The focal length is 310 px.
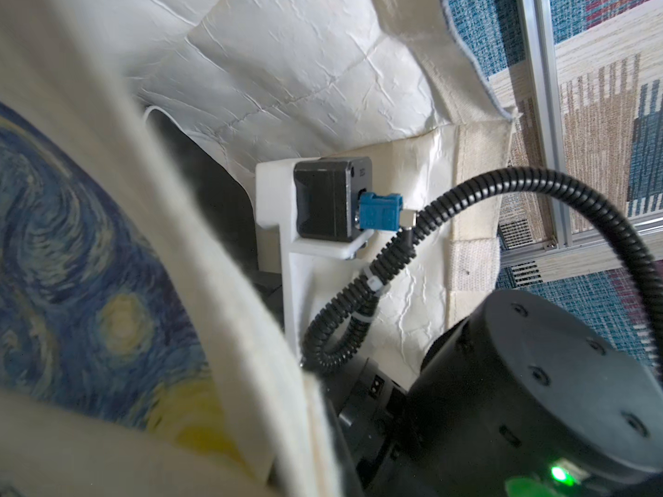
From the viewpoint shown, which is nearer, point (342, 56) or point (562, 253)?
point (342, 56)

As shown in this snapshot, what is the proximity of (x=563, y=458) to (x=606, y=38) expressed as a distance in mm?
627

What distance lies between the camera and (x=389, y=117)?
21.9cm

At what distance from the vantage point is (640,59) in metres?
0.503

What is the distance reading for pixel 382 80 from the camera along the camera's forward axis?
0.692 feet

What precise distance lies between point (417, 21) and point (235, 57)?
10.9 centimetres

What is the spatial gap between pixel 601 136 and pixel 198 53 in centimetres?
74.5

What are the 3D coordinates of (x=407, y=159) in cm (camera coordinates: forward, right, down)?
(22.5, 5.4, -6.1)

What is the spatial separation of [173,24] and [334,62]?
0.096 meters

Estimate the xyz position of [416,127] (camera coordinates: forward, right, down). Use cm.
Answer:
(22.2, 5.9, -8.1)

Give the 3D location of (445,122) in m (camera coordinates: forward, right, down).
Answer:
(0.225, 0.081, -0.085)

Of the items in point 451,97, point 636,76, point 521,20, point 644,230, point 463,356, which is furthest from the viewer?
point 644,230

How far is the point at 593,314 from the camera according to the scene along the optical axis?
0.808m

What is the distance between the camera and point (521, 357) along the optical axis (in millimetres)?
101

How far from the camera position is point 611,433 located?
93 millimetres

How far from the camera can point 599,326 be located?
0.793 metres

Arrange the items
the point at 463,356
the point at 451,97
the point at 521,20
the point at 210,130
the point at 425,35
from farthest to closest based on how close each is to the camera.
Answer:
the point at 521,20 > the point at 210,130 > the point at 451,97 > the point at 425,35 > the point at 463,356

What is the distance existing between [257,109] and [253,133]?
0.028 m

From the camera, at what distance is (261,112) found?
24.0 centimetres

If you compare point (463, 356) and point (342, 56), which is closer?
point (463, 356)

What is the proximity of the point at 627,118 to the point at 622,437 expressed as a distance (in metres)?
0.722

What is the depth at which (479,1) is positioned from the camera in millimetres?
455
